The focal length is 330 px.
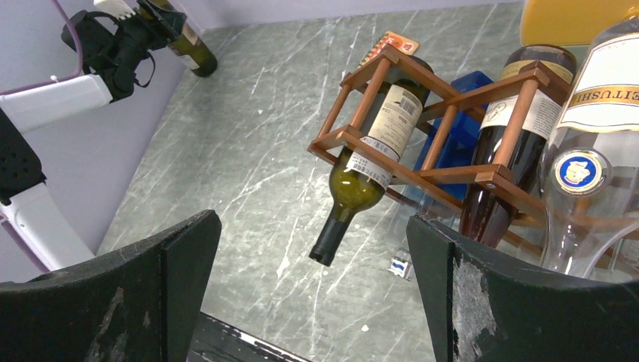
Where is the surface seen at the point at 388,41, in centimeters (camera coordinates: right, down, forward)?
(13.0, -28.4, 66.9)

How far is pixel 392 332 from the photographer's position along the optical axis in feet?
1.557

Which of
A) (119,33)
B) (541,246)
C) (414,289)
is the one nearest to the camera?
(541,246)

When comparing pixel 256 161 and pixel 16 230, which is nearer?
pixel 16 230

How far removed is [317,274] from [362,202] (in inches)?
8.19

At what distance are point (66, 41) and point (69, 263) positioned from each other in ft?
1.286

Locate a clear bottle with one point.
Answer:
[595, 197]

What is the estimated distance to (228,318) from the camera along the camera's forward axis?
1.902 ft

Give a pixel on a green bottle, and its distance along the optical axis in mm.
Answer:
[384, 124], 399 mm

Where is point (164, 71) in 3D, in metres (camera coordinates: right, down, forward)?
(-0.442, -0.297, 0.892)

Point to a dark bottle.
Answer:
(487, 155)

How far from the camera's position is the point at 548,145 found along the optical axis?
0.278 meters

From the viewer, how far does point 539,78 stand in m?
0.303

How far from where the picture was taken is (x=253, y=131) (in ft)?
2.394

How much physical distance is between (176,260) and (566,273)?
0.287 meters

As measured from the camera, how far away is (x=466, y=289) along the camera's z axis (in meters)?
0.088

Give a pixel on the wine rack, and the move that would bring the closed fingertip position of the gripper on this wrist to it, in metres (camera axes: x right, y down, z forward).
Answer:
(485, 179), offset (0.145, -0.018, 0.134)

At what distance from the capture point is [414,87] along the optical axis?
413 millimetres

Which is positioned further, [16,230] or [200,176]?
[200,176]

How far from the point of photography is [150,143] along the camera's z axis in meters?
0.855

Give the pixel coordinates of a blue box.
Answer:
(460, 128)

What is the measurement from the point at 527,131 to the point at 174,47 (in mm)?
755
